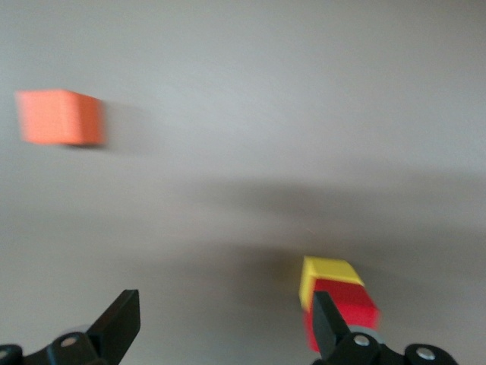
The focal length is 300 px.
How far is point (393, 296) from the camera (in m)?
0.34
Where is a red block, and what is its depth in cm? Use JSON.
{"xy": [358, 311], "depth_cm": 25.2}
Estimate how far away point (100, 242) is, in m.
0.35
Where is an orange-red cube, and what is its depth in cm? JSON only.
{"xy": [55, 117], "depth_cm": 28.8}
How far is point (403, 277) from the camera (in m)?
0.34
